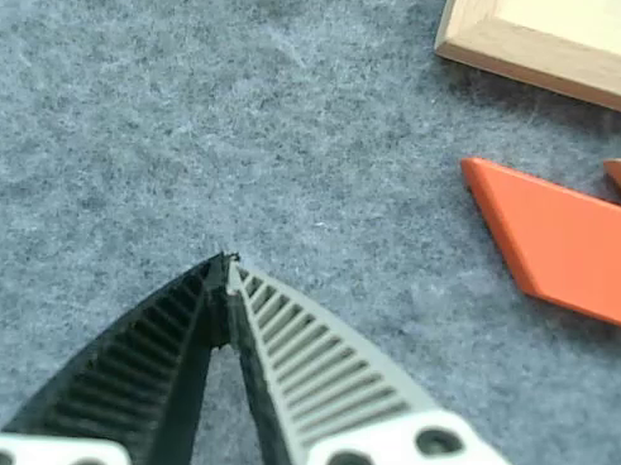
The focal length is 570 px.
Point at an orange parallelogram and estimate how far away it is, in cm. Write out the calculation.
Pixel: (576, 250)
Endpoints: (545, 299), (582, 193)
Apparent size = √((582 − 545)² + (299 − 193)²) = 112 px
True size ≈ 2.5 cm
Depth = focal length × true size / apparent size = 570 × 2.5 / 112 = 12.7 cm
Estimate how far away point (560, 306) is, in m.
0.135
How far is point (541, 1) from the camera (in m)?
0.138
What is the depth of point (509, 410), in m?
0.133
